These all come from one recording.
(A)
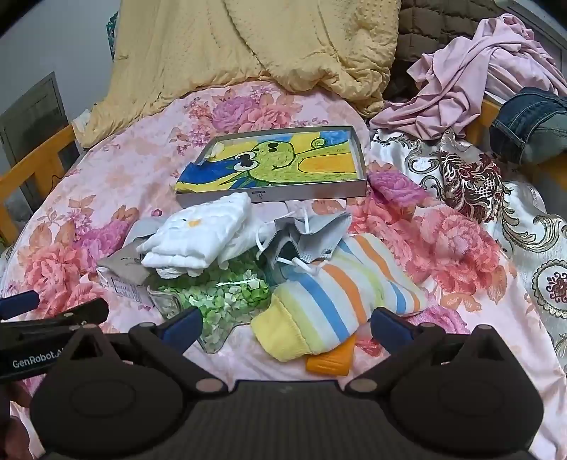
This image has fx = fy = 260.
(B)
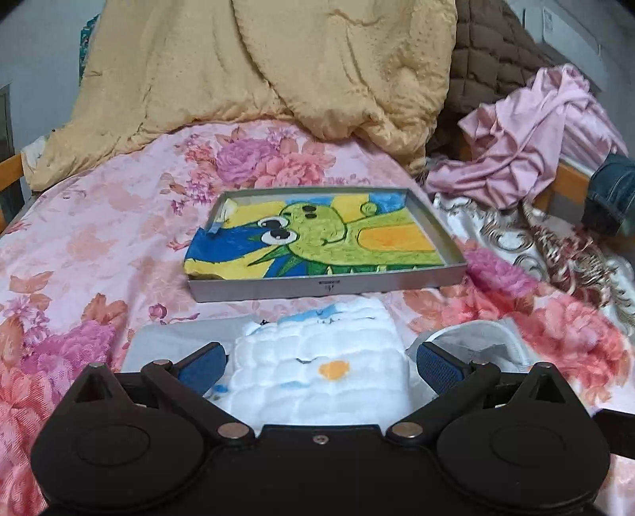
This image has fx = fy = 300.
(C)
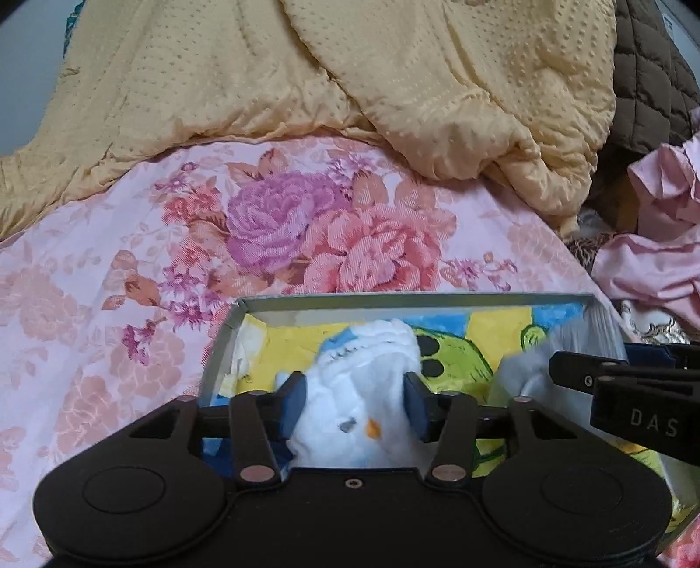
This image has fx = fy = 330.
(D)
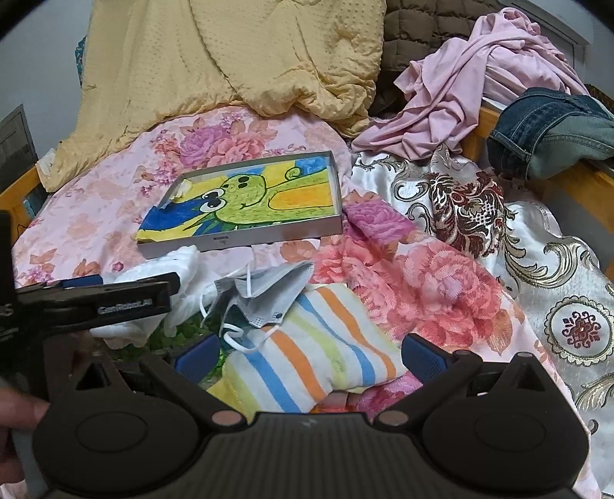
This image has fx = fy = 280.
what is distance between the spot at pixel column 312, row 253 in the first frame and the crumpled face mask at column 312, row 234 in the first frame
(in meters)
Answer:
The straight-line distance between the spot at pixel column 312, row 253 in the first frame and the crumpled face mask at column 312, row 234 in the first frame is 0.019 meters.
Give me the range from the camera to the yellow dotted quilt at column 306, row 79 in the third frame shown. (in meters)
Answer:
The depth of the yellow dotted quilt at column 306, row 79 in the third frame shown is 0.391 meters.
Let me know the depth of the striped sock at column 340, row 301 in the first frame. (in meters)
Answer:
The striped sock at column 340, row 301 in the first frame appears at a camera distance of 0.210 meters.
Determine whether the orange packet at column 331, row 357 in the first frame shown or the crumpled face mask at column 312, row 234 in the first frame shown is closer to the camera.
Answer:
Comparing the orange packet at column 331, row 357 in the first frame shown with the crumpled face mask at column 312, row 234 in the first frame shown, the nearer to the camera is the orange packet.
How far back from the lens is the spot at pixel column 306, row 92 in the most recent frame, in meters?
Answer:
The range from the camera to the spot at pixel column 306, row 92 in the most recent frame is 0.601 meters.
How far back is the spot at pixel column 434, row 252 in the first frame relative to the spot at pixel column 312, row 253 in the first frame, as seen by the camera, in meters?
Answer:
The spot at pixel column 434, row 252 in the first frame sits deeper in the scene than the spot at pixel column 312, row 253 in the first frame, by 0.046 meters.
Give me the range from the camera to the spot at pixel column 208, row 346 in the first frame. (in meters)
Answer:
From where the picture was taken, the spot at pixel column 208, row 346 in the first frame is about 0.265 meters away.
